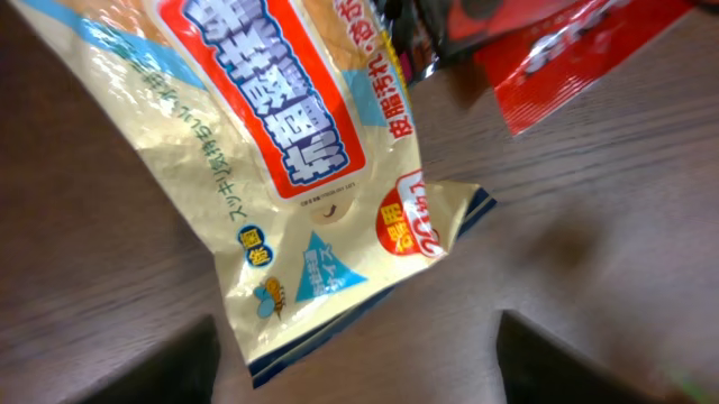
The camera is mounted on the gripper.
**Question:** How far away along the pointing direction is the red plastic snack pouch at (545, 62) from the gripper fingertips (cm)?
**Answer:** That'd be 11.1 cm.

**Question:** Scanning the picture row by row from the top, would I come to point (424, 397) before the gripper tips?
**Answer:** No.

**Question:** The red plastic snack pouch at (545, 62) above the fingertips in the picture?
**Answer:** Yes.

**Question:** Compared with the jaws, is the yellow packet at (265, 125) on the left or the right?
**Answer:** Left, judging by the image.

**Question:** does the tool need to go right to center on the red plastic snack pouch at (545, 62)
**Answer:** Yes.

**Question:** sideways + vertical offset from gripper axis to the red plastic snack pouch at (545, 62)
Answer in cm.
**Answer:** It's 8.7 cm to the right and 5.7 cm up.

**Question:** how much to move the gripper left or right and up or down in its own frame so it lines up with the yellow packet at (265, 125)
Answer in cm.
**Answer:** In the tool frame, pointing the fingers straight at the yellow packet at (265, 125) calls for a shift of 3.7 cm to the left and 3.6 cm up.

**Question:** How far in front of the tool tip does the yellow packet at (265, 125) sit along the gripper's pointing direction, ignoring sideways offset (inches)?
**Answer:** 2.9 in along the approach axis.

